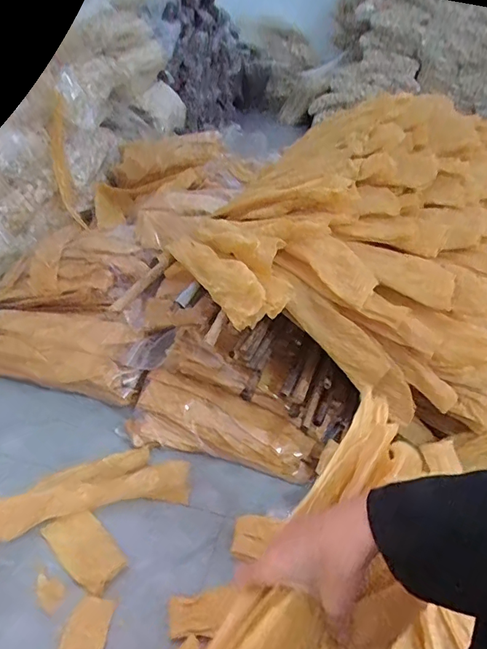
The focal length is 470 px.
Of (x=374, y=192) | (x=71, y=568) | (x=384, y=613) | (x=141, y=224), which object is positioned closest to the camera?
(x=384, y=613)

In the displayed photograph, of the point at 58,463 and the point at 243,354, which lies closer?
the point at 243,354

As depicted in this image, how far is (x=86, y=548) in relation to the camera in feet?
2.476

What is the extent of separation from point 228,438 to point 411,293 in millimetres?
412

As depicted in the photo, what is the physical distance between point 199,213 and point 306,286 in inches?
18.06

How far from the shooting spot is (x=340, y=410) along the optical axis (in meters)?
0.906

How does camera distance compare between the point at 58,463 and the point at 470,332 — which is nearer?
the point at 470,332

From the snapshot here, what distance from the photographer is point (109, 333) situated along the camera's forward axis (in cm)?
97.2

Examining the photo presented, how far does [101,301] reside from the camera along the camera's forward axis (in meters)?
1.001

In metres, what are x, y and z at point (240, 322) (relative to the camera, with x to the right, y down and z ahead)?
(-0.004, -0.002, 0.687)

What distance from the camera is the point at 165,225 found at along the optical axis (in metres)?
1.121

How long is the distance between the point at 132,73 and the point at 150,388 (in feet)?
3.794

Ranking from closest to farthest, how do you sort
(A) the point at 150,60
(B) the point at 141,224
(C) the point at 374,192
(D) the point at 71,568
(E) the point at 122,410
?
1. (D) the point at 71,568
2. (C) the point at 374,192
3. (E) the point at 122,410
4. (B) the point at 141,224
5. (A) the point at 150,60

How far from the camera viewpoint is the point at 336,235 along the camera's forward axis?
76.3cm

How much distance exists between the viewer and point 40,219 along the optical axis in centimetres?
123.0

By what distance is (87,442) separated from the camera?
918 mm

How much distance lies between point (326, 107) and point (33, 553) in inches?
100.01

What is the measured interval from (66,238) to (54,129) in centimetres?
32.4

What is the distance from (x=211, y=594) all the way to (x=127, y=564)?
146 mm

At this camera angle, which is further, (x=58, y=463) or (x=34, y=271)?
(x=34, y=271)

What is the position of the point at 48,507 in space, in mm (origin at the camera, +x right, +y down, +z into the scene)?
(-327, 307, 796)

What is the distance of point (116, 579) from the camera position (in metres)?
0.720

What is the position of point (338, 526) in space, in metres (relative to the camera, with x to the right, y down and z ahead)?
(0.074, 0.157, 0.367)
